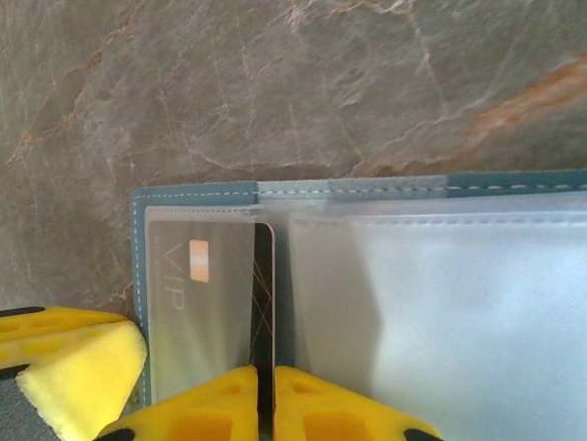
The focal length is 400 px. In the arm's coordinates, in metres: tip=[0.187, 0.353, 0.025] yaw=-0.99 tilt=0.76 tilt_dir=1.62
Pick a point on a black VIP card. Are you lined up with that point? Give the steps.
Black VIP card: pixel (209, 267)
Where the gripper would land if lowered straight down: (287, 377)
Error right in the image ≈ -0.028 m
Error up in the image ≈ 0.025 m
Image right, in the arm's axes = (cos(yaw), sin(yaw)) = (cos(-0.99), sin(-0.99)) = (0.549, -0.836)
Image up, in the arm's axes = (-sin(yaw), cos(yaw)) = (0.836, 0.549)
Move = error right * image right + error up * image up = -0.028 * (0.549, -0.836) + 0.025 * (0.836, 0.549) = (0.006, 0.037) m
New position = tip + move = (0.187, 0.353) + (0.006, 0.037) = (0.193, 0.390) m
Distance to move = sqrt(0.006^2 + 0.037^2) = 0.037 m
Lined up (within 0.02 m)? 0.037 >= 0.02, so no
